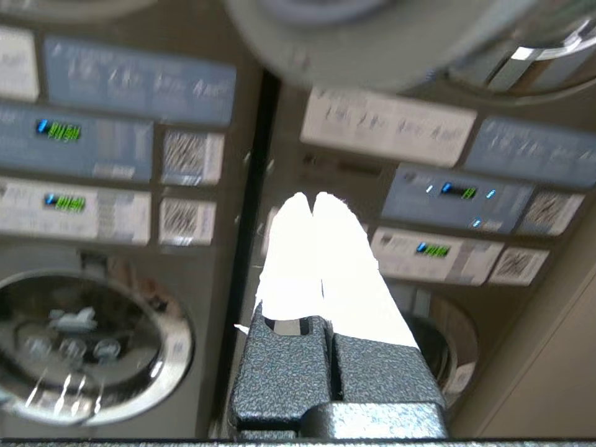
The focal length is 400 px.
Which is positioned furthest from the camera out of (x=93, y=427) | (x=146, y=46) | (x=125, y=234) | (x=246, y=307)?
(x=93, y=427)

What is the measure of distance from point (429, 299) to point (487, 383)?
0.45 m

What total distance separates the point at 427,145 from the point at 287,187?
0.25m

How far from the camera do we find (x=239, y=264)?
890 mm

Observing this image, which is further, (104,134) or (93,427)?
(93,427)

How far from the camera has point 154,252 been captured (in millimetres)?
787

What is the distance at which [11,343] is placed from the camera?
860mm

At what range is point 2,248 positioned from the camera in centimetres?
72.8

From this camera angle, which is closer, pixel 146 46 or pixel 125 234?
pixel 146 46

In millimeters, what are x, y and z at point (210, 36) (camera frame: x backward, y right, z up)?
(-608, -135, 286)

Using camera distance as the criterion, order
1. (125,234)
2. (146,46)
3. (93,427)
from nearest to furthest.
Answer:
(146,46), (125,234), (93,427)

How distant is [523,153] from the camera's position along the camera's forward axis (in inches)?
29.15

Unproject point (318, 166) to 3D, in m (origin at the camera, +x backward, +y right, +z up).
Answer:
(-0.715, 0.034, 0.102)

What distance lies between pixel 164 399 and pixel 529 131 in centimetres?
101.1

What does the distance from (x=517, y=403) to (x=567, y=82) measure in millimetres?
894

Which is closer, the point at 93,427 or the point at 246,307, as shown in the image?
the point at 246,307

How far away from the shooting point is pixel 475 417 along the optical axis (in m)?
1.20

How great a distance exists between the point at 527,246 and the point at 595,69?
352mm

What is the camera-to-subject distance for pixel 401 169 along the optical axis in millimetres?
724

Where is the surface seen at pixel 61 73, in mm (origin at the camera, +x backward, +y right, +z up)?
(-590, -358, 227)

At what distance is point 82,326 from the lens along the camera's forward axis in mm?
865

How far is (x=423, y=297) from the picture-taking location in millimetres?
895

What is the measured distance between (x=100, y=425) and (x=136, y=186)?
0.72 meters
